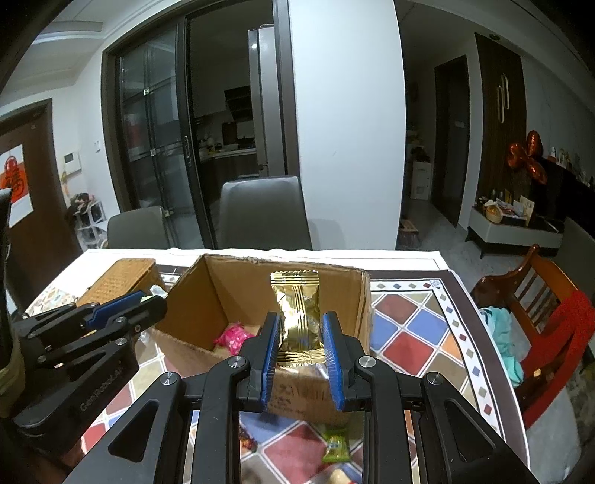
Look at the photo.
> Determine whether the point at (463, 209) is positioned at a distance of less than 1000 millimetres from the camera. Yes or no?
No
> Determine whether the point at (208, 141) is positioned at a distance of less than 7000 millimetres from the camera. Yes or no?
Yes
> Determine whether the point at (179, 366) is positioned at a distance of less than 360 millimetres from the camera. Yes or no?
Yes
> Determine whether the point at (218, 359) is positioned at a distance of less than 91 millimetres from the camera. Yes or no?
No
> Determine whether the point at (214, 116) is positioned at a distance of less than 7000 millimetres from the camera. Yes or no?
Yes
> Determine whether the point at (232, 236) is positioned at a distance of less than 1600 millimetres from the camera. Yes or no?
Yes
